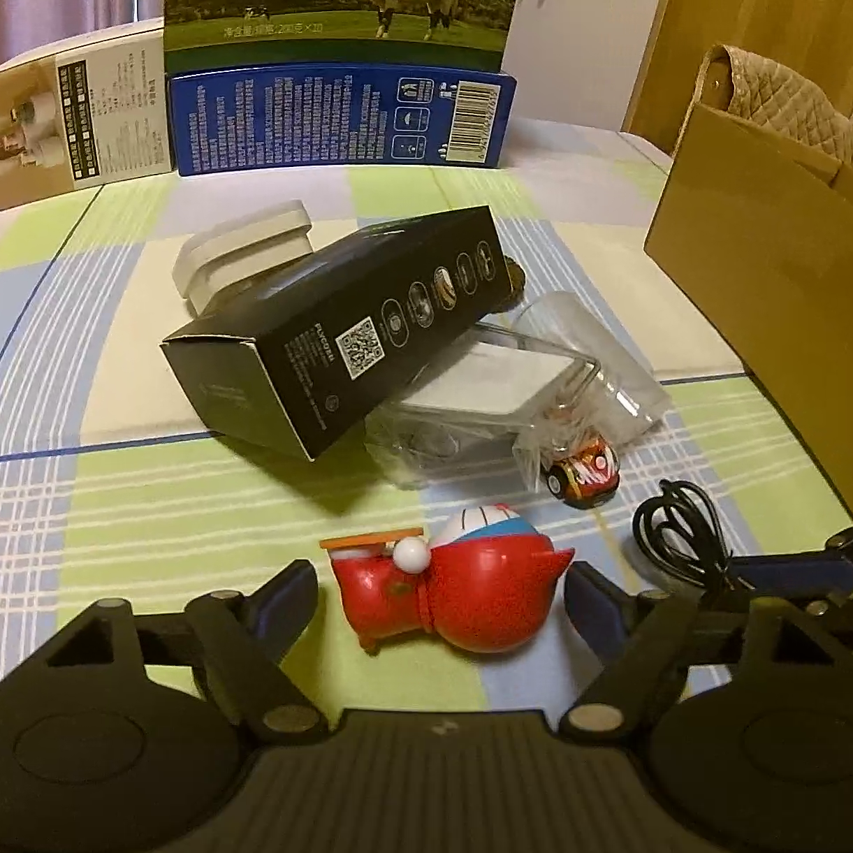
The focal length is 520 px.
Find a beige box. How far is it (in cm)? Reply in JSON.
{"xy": [74, 133], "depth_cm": 28.6}
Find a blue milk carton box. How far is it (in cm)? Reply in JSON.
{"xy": [339, 118], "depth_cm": 35.2}
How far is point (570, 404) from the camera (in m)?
0.190
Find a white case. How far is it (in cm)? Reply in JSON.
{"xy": [242, 244], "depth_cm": 20.7}
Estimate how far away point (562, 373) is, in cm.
18.8
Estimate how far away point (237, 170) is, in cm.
36.2
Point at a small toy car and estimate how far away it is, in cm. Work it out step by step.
Position in the image: (580, 471)
Edges: (554, 496), (617, 456)
Span in the image = √((617 − 554)² + (496 − 456)²) = 75 px
True span ≈ 3.1 cm
Depth = focal length × true span ÷ span in the image = 520 × 3.1 ÷ 75 = 21.5 cm
